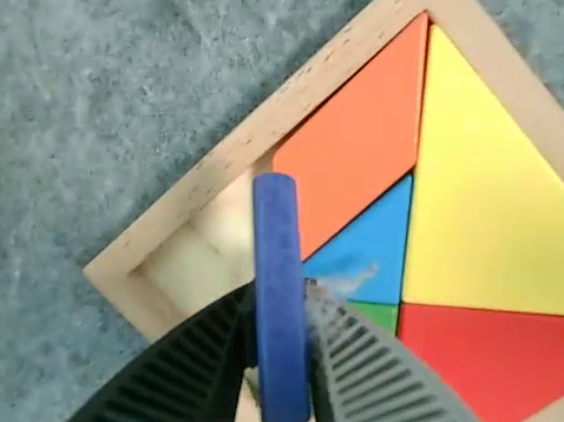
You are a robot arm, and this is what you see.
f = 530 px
Operator: Looking at this photo, would you say the square wooden tray @ column 325, row 77 is nearer to the camera than point column 71, row 164?
Robot: Yes
Operator: Distance of point column 450, row 65 from the lens? Use mm. Roughly is fine.
Robot: About 122 mm
Operator: From this vantage point, how far off is point column 493, row 390? Use mm. Roughly is fine.
Robot: About 142 mm
Operator: Point column 270, row 400 or point column 8, row 307, farther from camera?
Robot: Point column 8, row 307
Operator: Please estimate how far point column 8, row 307 lies from the square wooden tray @ column 325, row 77. Use mm. Roughly is fine.
Robot: About 117 mm
Operator: Along the viewing direction, how far away is point column 544, row 386? Use mm. Roughly is fine.
Robot: About 140 mm
